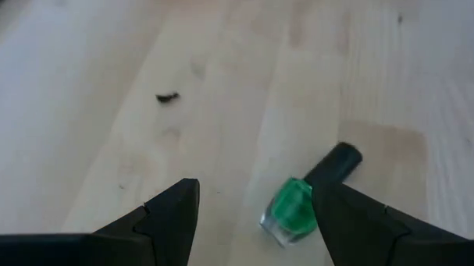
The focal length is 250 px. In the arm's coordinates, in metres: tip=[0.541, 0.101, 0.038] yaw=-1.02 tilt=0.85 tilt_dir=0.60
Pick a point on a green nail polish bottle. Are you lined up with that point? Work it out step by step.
Green nail polish bottle: pixel (294, 211)
Spot straight below the gripper: (254, 200)
Error right in the image ≈ 0.019 m
Error up in the image ≈ -0.008 m
Image right, in the arm's axes = (cos(yaw), sin(yaw)) = (cos(-1.02), sin(-1.02)) = (0.523, -0.852)
Image up, in the arm's axes = (-sin(yaw), cos(yaw)) = (0.852, 0.523)
Move = error right · image right + error up · image up = 0.019 · (0.523, -0.852) + (-0.008) · (0.852, 0.523) = (0.003, -0.020) m
Target = tip + move = (0.541, 0.101) + (0.003, -0.020) = (0.544, 0.081) m
Distance to move = √(0.003² + (-0.020)²) = 0.02022 m
Lined up (within 0.02 m)? 0.02022 ≥ 0.02, so no
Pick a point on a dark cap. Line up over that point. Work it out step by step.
Dark cap: pixel (336, 162)
Spot straight below the gripper: (254, 200)
Error right in the image ≈ 0.045 m
Error up in the image ≈ 0.018 m
Image right, in the arm's axes = (cos(yaw), sin(yaw)) = (cos(-1.02), sin(-1.02)) = (0.523, -0.852)
Image up, in the arm's axes = (-sin(yaw), cos(yaw)) = (0.852, 0.523)
Move = error right · image right + error up · image up = 0.045 · (0.523, -0.852) + 0.018 · (0.852, 0.523) = (0.039, -0.029) m
Target = tip + move = (0.541, 0.101) + (0.039, -0.029) = (0.580, 0.072) m
Distance to move = √(0.039² + (-0.029)²) = 0.049 m
Lined up before moving (within 0.02 m)? 0.049 ≥ 0.02, so no
